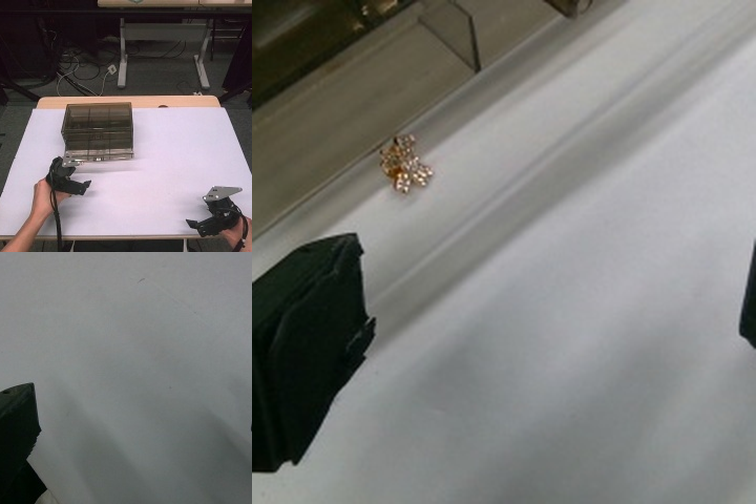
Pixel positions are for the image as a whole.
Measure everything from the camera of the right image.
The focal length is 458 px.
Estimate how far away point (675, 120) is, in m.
0.15
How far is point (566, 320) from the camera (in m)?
0.13
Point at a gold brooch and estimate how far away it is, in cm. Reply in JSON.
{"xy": [404, 167], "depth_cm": 15.2}
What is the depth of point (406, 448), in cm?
12.3
